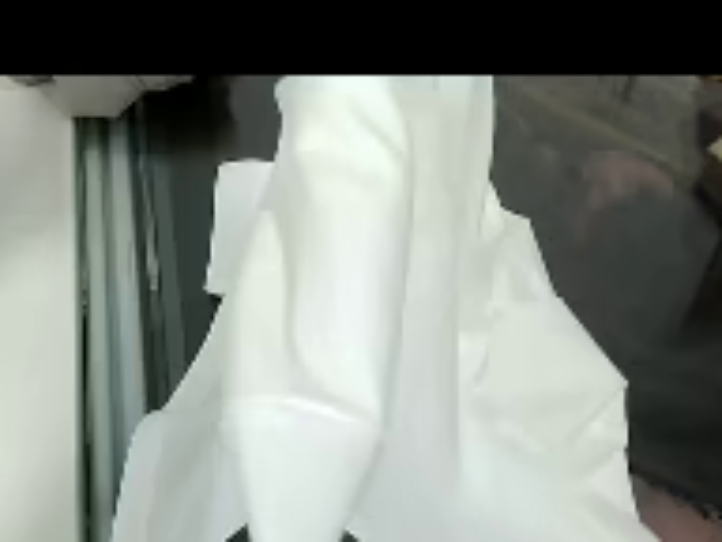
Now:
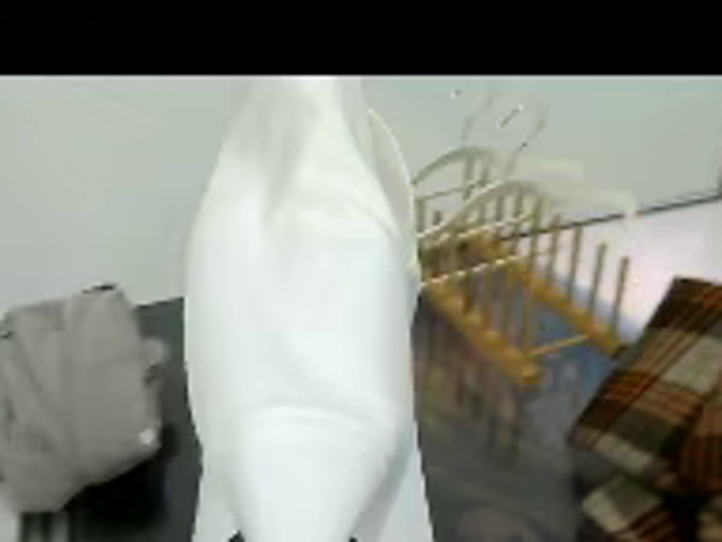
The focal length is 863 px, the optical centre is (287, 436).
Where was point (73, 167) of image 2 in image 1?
out of view
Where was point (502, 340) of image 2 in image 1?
out of view
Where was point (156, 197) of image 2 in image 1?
out of view
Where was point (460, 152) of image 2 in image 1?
out of view
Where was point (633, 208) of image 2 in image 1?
out of view
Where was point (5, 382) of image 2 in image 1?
out of view
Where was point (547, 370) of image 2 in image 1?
out of view
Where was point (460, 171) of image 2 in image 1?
out of view
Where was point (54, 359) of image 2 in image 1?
out of view
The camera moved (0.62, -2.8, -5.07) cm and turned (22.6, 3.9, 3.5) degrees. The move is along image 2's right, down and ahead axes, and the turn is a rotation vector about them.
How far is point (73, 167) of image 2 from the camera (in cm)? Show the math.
Match in image 1: out of view, so can't triangulate
Depth by eye ≈ 106.4 cm
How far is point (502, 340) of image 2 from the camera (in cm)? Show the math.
Match in image 1: out of view, so can't triangulate
Depth by eye ≈ 103.0 cm
